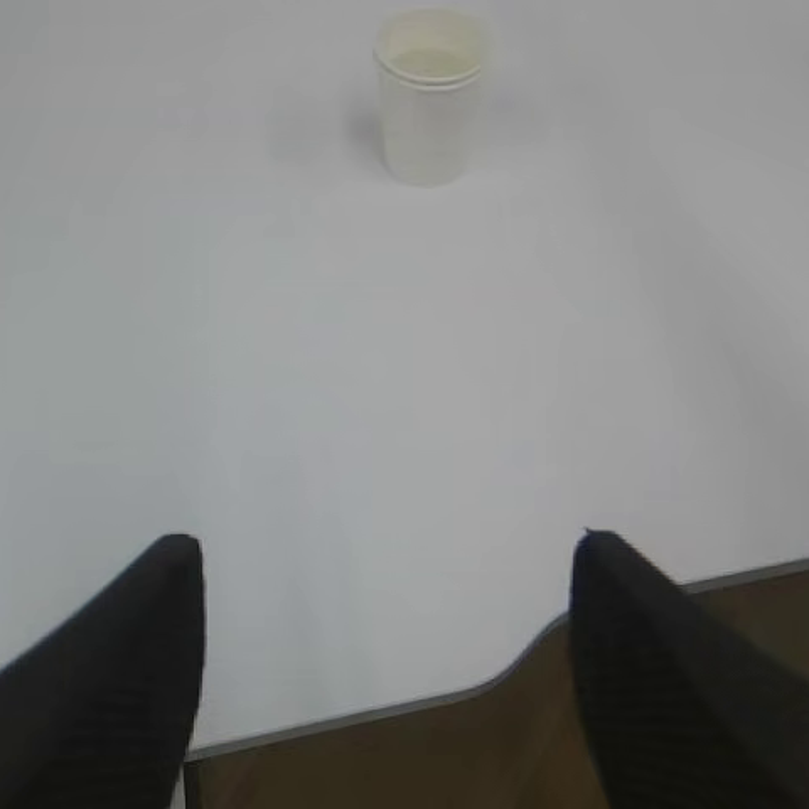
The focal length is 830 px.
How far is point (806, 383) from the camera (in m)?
0.434
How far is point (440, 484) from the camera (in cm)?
40.0
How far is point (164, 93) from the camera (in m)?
0.584
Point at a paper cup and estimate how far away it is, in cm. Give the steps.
Position in the image: (430, 95)
Edges: (378, 97), (476, 97)
Size in pixels = 476 - 378 = 98 px
Real size ≈ 5.8 cm
Depth = focal length · real size / size in pixels = 830 · 5.8 / 98 = 49.1 cm
